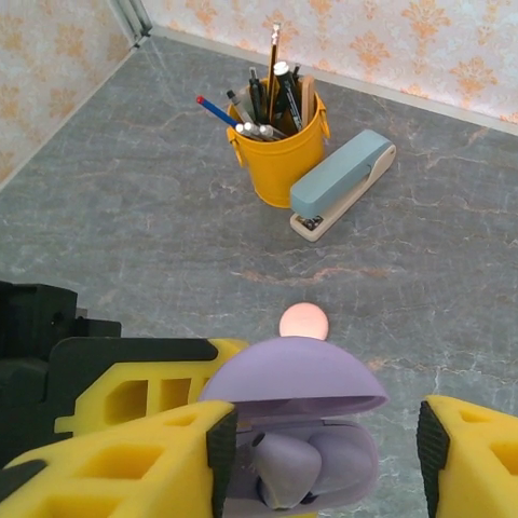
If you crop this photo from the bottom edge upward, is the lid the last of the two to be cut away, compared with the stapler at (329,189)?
no
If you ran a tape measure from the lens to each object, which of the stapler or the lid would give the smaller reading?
the lid
